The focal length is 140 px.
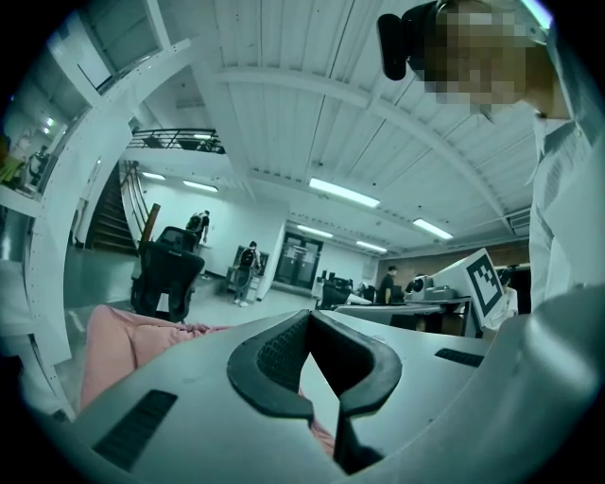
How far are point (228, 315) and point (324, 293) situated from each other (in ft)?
5.635

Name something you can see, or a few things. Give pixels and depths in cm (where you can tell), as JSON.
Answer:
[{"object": "hall", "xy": [247, 264], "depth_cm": 281.6}, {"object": "armchair", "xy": [124, 340]}]

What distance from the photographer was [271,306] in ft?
10.316

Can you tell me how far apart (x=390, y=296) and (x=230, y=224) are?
14.128 feet

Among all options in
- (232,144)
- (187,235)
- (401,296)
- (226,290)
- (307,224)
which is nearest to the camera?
(187,235)

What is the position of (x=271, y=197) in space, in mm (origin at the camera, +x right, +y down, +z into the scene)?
(-986, -1232, 3844)

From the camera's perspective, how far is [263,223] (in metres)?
3.714

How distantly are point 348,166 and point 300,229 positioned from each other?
283.2cm

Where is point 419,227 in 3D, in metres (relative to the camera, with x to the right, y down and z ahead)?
(2.839, -0.347, 3.080)

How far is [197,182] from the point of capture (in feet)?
10.822

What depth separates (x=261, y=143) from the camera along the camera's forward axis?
2.034m

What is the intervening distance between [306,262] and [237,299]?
2.398m

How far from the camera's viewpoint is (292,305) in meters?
3.561

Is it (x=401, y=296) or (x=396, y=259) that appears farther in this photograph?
(x=396, y=259)

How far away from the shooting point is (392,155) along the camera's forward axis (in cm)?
164.7

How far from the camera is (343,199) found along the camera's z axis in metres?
2.811

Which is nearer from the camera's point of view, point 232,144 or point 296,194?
point 232,144

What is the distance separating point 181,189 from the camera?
11.232ft
